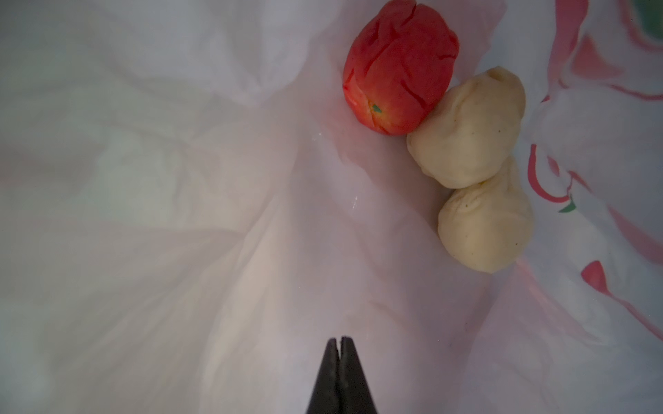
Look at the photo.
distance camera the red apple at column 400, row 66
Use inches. ~5.8 inches
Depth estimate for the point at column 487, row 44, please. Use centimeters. ~22.1 centimeters
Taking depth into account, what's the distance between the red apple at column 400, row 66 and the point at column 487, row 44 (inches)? ~5.5 inches
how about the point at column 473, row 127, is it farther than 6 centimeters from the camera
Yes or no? yes
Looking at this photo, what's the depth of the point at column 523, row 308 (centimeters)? ~26.8 centimeters
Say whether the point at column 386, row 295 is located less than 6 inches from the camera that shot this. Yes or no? no
